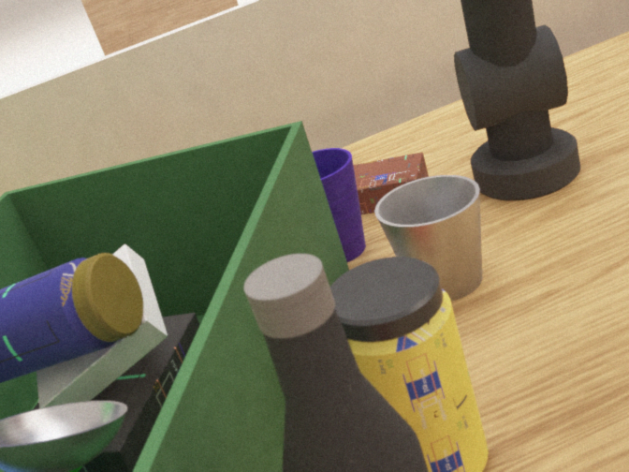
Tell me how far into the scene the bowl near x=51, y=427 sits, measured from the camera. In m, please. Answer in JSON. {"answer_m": 0.440}
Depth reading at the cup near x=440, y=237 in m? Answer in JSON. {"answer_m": 0.599}
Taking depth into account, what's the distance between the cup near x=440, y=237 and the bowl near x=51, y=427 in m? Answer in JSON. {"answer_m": 0.321}
